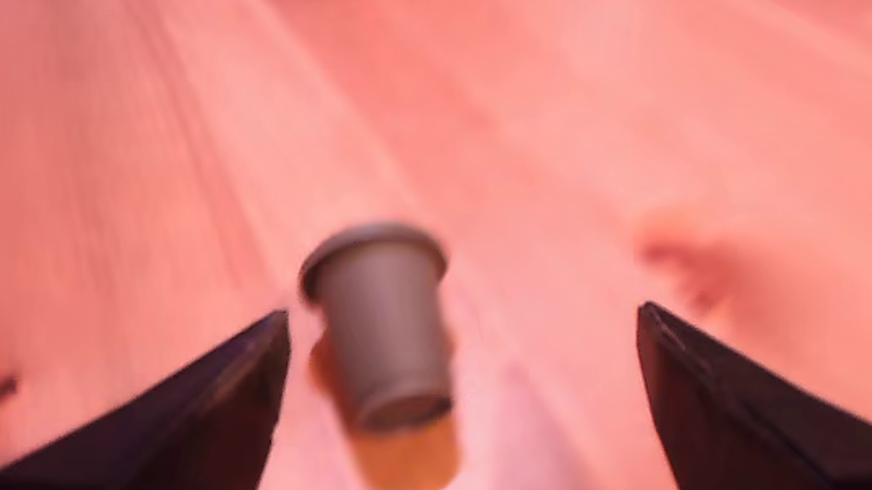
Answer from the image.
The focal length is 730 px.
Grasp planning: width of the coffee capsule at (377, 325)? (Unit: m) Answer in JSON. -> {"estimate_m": 0.027}
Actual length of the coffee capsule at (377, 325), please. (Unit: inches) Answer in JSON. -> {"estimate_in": 1.8}
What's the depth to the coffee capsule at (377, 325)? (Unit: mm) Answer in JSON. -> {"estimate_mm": 156}
